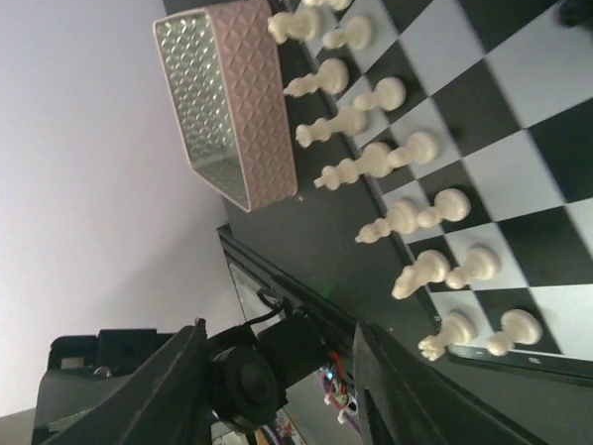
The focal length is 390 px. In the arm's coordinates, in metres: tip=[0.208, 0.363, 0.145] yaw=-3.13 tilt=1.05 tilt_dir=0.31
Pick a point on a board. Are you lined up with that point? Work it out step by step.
Board: pixel (497, 77)
Going straight down, the gripper lands at: (561, 186)
Error right in the picture ≈ -0.038 m
Error up in the picture ≈ 0.028 m
Picture right, in the arm's axes = (cos(yaw), sin(yaw)) = (cos(-3.13), sin(-3.13)) = (-1.000, -0.012)
Picture up, in the arm's axes = (-sin(yaw), cos(yaw)) = (0.012, -1.000)
Move = error right × picture right + error up × picture up = -0.038 × (-1.000, -0.012) + 0.028 × (0.012, -1.000) = (0.038, -0.028) m
Goal = tip + move = (0.208, 0.363) + (0.038, -0.028) = (0.246, 0.335) m
Distance to move = √(0.038² + (-0.028)²) = 0.047 m
Lined up (within 0.02 m)? 0.047 ≥ 0.02, so no
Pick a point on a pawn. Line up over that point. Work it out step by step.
Pawn: pixel (521, 328)
Going straight down, the gripper lands at: (561, 186)
Error right in the picture ≈ 0.016 m (measured in the arm's xy plane; from this camera angle, the point appears left of the landing spot)
Error up in the picture ≈ -0.066 m
Picture right, in the arm's axes = (cos(yaw), sin(yaw)) = (cos(-3.13), sin(-3.13)) = (-1.000, -0.012)
Picture up, in the arm's axes = (-sin(yaw), cos(yaw)) = (0.012, -1.000)
Move = error right × picture right + error up × picture up = 0.016 × (-1.000, -0.012) + (-0.066) × (0.012, -1.000) = (-0.017, 0.066) m
Goal = tip + move = (0.208, 0.363) + (-0.017, 0.066) = (0.191, 0.429) m
Distance to move = √((-0.017)² + 0.066²) = 0.068 m
Lined up to begin with (within 0.02 m)? 0.068 ≥ 0.02, so no
